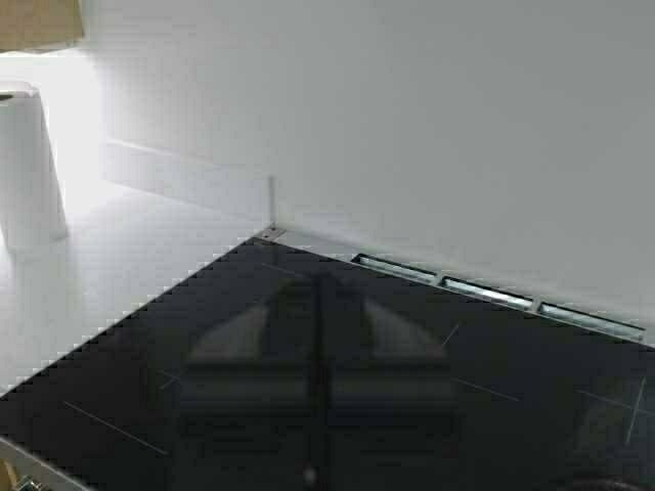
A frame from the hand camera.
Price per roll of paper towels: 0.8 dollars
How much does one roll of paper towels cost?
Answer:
0.8 dollars
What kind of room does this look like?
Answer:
Kitchen
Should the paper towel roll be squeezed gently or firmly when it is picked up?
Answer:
Gently
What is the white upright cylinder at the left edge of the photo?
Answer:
A paper towel roll
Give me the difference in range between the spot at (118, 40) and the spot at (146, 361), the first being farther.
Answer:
10.3 in more distance.
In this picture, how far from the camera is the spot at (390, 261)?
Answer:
Maybe 39.5 in.
